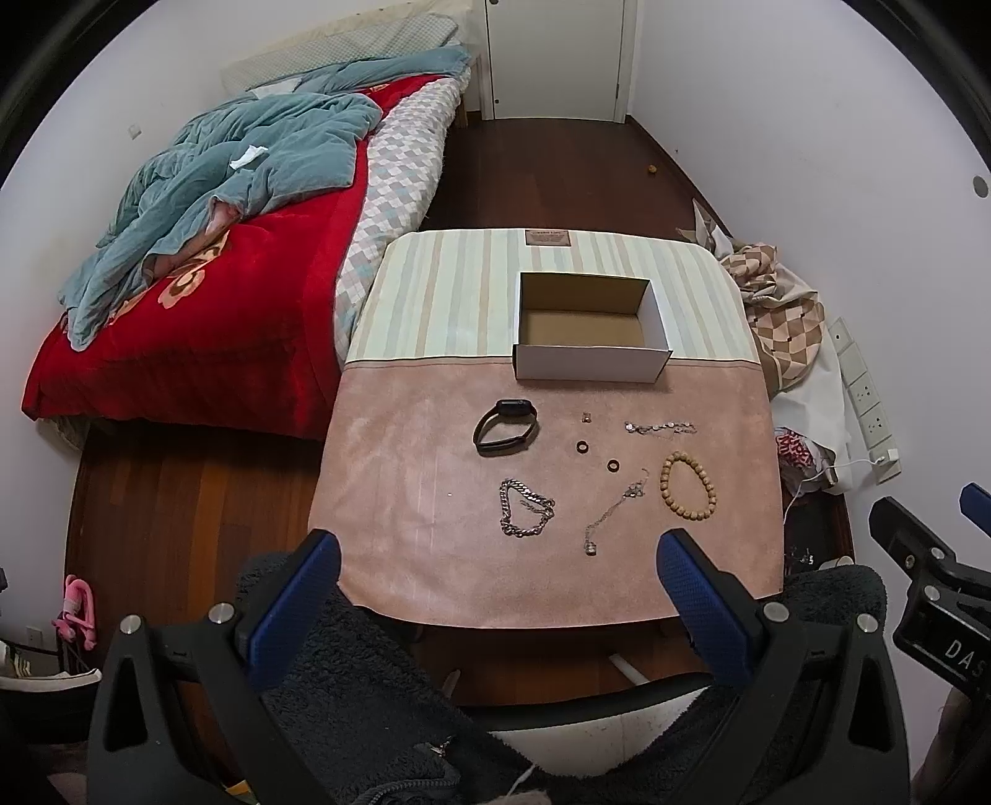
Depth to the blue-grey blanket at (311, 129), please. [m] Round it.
Close to 0.63 m.
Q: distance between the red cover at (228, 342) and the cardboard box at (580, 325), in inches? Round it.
~23 in
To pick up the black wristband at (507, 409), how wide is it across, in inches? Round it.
About 3 in, judging by the image.
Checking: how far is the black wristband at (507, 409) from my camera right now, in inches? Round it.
Roughly 17 in.
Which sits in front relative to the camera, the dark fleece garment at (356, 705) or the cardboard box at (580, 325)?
It's the dark fleece garment.
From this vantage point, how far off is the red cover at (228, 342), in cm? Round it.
The camera is 52 cm from the red cover at (228, 342).
